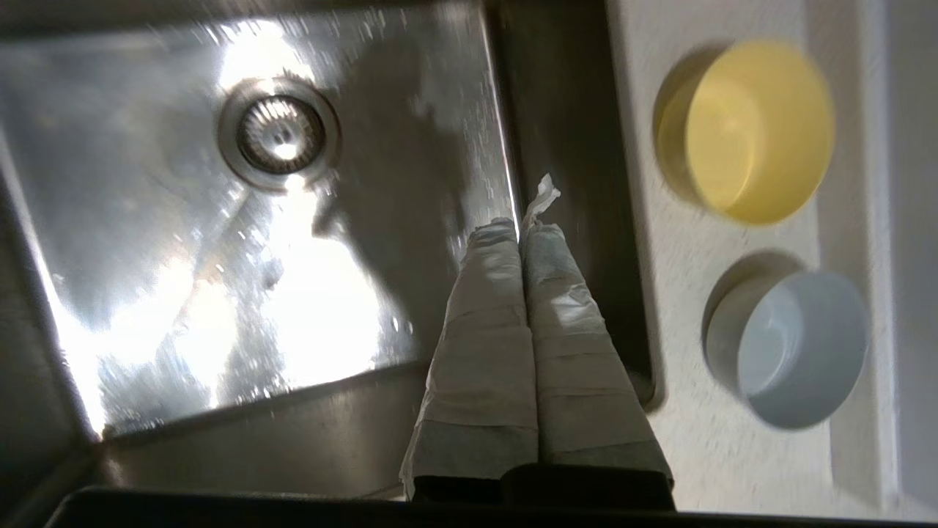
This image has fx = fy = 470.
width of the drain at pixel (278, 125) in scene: 4.5 inches.
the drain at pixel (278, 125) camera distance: 18.7 inches.
